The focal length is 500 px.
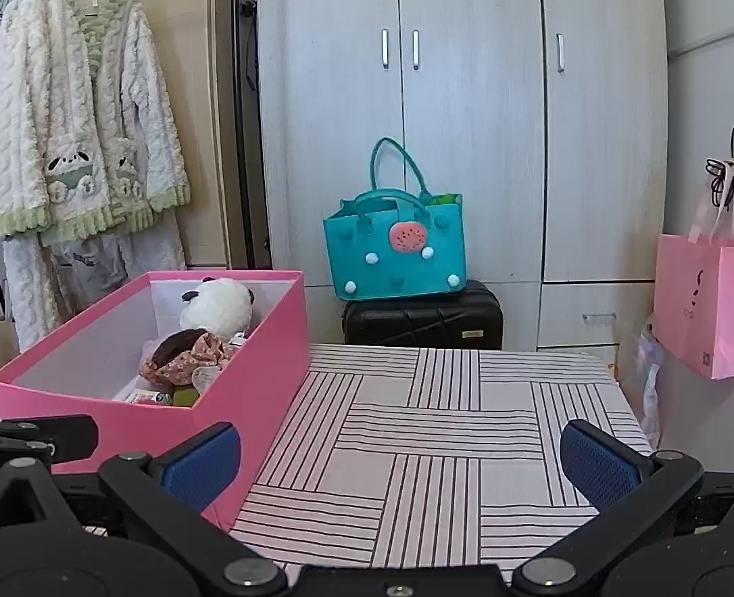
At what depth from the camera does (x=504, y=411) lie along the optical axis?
0.465 meters

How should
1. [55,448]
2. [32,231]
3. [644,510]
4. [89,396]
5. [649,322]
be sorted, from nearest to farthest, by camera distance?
1. [644,510]
2. [55,448]
3. [89,396]
4. [32,231]
5. [649,322]

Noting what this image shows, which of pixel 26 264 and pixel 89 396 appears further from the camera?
pixel 26 264

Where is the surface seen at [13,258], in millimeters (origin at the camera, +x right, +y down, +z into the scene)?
(-777, -93, 907)

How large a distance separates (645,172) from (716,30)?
438 millimetres

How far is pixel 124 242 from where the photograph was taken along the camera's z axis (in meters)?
1.291

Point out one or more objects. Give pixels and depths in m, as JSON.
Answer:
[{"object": "teal felt handbag", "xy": [395, 249], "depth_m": 1.081}, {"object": "pink box", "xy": [243, 371], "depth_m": 0.363}, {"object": "black suitcase", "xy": [422, 320], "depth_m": 1.080}]

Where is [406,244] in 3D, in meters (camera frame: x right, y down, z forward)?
(0.082, -0.113, 1.055)

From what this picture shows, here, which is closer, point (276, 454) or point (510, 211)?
point (276, 454)

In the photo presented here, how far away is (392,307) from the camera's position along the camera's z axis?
3.621 feet

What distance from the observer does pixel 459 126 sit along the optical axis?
45.37 inches

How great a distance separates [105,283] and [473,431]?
1.423 m

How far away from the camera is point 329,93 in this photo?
1153 millimetres

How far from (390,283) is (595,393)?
0.667 metres

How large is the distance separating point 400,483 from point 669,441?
1077 millimetres

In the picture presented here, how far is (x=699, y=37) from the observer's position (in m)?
0.885

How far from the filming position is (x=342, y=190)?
1.228m

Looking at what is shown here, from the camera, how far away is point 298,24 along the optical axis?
1101 millimetres
